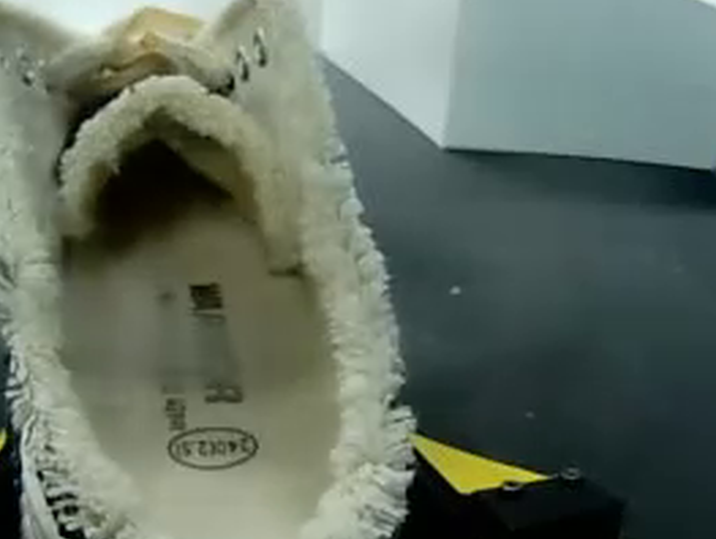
What is the depth value of the spot at x=431, y=311? [centimetres]
Answer: 20.2 cm
Estimate the real-world distance between the spot at x=14, y=159 and the spot at x=431, y=311. [centimetres]
Answer: 14.4 cm
How far away from the viewer does the spot at x=434, y=276 sit? [centimetres]
Answer: 22.4 cm
Quick one: depth of the spot at x=450, y=458? [centimetres]
Answer: 10.8 cm
how far the spot at x=434, y=276 from the spot at x=450, y=458
[centimetres]
Answer: 12.1 cm
What is the distance between the camera and the spot at x=14, y=159? [centimetres]
Answer: 10.0 cm
